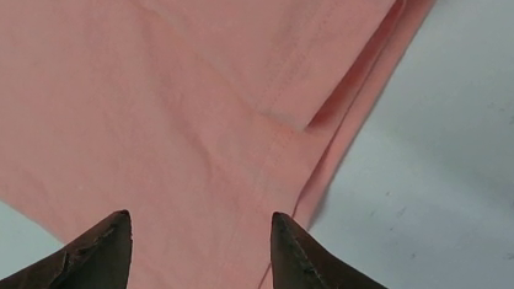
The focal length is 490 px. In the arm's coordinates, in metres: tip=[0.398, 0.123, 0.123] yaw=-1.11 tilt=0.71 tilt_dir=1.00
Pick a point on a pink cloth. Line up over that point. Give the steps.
Pink cloth: pixel (164, 44)
Spot straight below the gripper: (293, 145)
Offset right in the picture: about -0.073 m
Offset up in the picture: about 0.047 m
Picture right, in the arm's axes = (cos(yaw), sin(yaw)) = (cos(-1.11), sin(-1.11)) = (0.445, -0.896)
Picture up, in the arm's axes = (-sin(yaw), cos(yaw)) = (0.896, 0.445)
Move = offset right * picture right + offset up * picture up = -0.073 * (0.445, -0.896) + 0.047 * (0.896, 0.445) = (0.010, 0.086) m
New position = tip + move = (0.398, 0.123) + (0.010, 0.086) = (0.408, 0.209) m
Length of the move = sqrt(0.010^2 + 0.086^2) = 0.087 m
Lined up before moving (within 0.02 m)? 0.087 >= 0.02, so no
